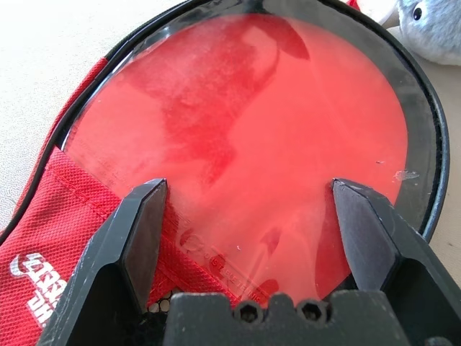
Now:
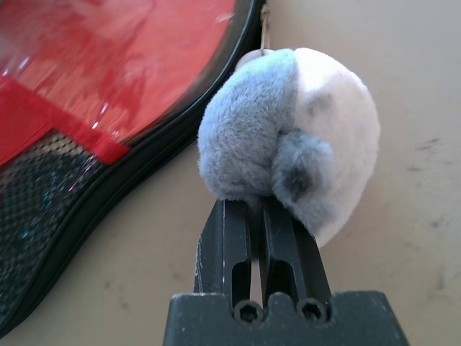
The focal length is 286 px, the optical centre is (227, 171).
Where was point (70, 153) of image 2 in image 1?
hidden
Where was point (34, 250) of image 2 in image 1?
out of view
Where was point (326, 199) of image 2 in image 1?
out of view
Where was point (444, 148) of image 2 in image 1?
out of view
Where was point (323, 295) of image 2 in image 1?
on the gripper
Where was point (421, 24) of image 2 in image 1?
out of view
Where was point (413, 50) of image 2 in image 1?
out of view
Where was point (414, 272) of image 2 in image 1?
out of view
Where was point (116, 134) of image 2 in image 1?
hidden
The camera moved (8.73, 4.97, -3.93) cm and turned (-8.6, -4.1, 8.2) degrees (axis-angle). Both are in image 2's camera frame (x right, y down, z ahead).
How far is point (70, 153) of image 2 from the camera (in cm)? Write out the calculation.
Same point in image 1: hidden, so can't triangulate
Depth ≈ 14.9 cm
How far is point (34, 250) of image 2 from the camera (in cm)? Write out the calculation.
Same point in image 1: out of view, so can't triangulate
Depth ≈ 13.9 cm
